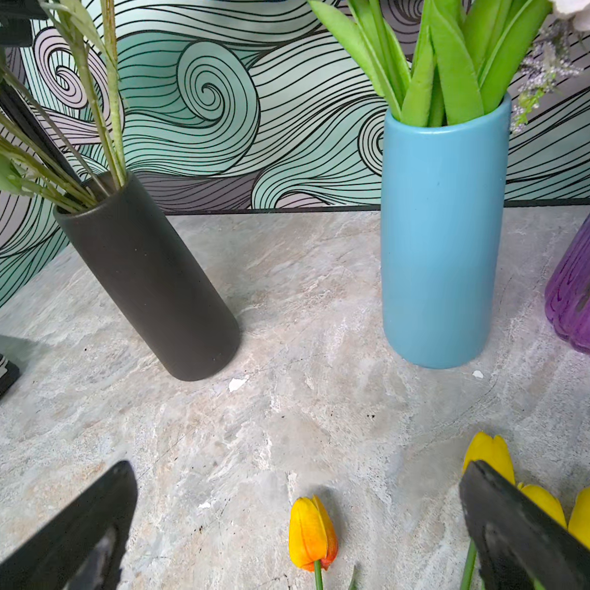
From the image, the width of the orange-yellow tulip at (312, 539) is estimated at 3 cm.
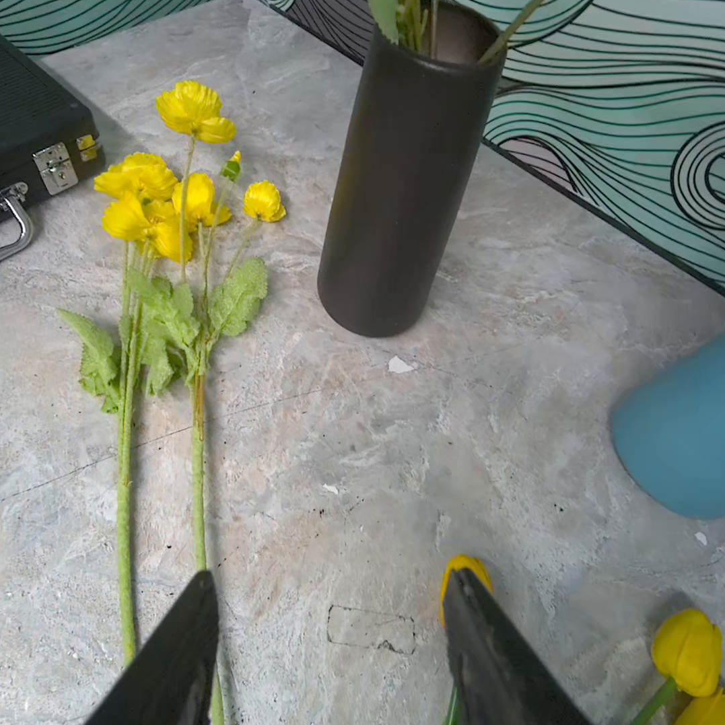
From the image, the width of the black vase at (421, 108) is estimated at 8 cm.
